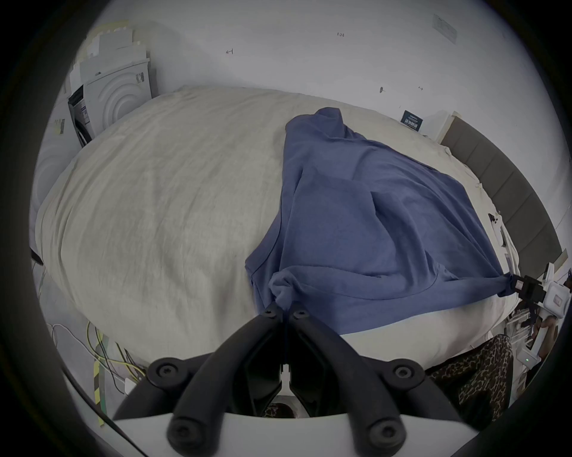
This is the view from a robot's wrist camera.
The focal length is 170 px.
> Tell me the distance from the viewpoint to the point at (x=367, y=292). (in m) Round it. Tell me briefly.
From the lens, the point at (x=367, y=292) is about 0.15 m away.
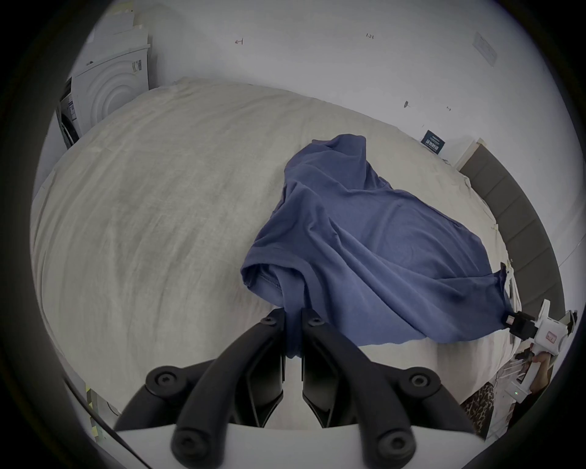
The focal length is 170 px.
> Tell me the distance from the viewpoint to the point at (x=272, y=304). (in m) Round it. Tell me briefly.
From the lens, the point at (x=272, y=304) is about 0.16 m away.
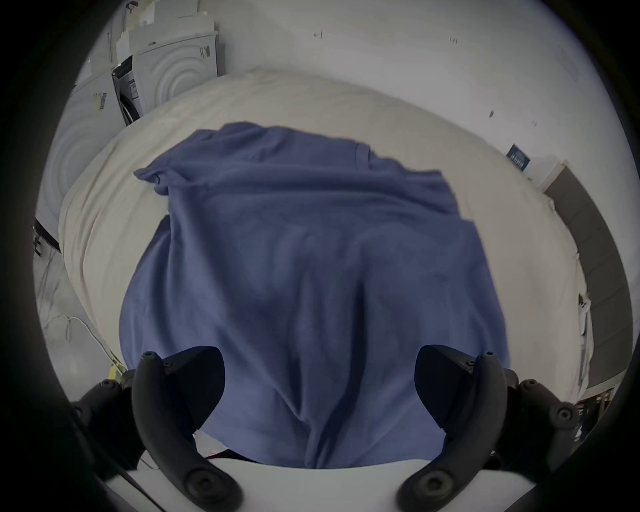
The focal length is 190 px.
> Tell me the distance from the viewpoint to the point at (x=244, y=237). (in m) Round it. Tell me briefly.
From the lens, the point at (x=244, y=237) is about 0.17 m away.
